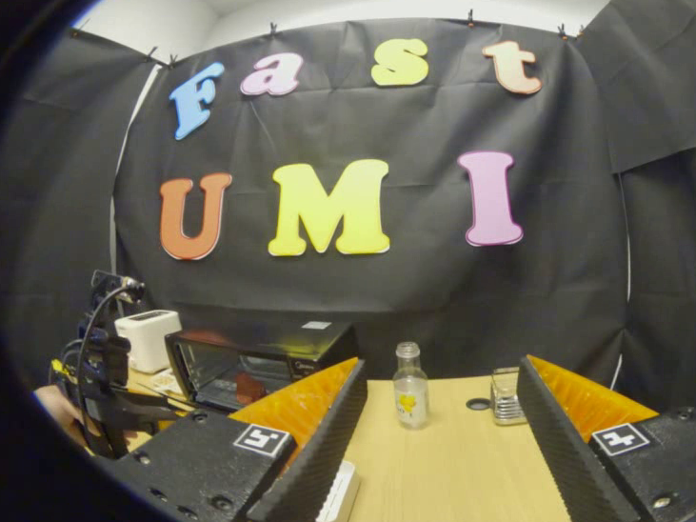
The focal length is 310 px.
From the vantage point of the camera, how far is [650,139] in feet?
1.396

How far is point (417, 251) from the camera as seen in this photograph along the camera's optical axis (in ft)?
2.619

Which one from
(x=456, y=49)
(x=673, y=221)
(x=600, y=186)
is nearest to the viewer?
(x=673, y=221)

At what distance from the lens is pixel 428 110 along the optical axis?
0.802 metres

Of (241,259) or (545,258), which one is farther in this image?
(241,259)

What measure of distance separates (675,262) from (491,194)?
549 millimetres

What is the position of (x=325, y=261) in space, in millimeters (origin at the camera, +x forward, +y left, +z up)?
(863, 66, -2)

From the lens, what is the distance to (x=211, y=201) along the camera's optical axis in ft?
3.050

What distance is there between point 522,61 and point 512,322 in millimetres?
991

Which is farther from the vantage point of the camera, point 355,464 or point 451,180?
point 451,180

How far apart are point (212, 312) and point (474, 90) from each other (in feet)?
3.671

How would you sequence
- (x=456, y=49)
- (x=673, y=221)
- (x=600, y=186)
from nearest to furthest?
(x=673, y=221)
(x=600, y=186)
(x=456, y=49)

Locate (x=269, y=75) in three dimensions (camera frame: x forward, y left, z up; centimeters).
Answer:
(91.2, 34.9, 74.3)

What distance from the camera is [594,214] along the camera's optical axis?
643 millimetres

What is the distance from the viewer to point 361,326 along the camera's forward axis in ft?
2.734

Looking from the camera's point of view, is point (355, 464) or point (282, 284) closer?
point (355, 464)

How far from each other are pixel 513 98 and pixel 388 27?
1.922 feet

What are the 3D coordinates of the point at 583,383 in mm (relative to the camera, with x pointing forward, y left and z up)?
(89, -91, -61)

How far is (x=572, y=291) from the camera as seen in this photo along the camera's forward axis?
0.677 meters

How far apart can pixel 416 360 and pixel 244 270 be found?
625mm

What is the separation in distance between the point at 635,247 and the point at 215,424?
37.22 inches

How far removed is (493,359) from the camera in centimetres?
74.6

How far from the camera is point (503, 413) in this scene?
1.519ft
